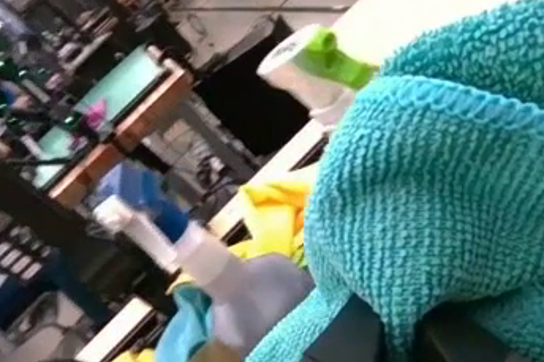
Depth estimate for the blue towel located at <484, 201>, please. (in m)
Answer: 0.092 m
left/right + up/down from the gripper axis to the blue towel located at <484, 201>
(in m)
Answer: Right 0.015 m; up 0.028 m
